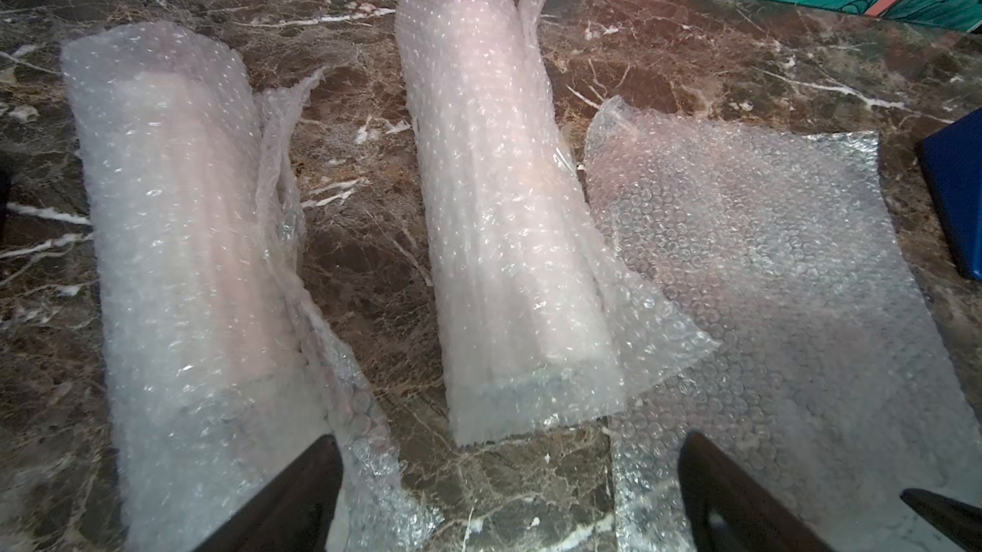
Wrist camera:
Forward distance along the approach axis, fingertips to the bubble wrap sheet at (562, 335)?
3 in

Could you tell me how far to the left or right the bubble wrap sheet at (562, 335) is from the fingers?
1 in right

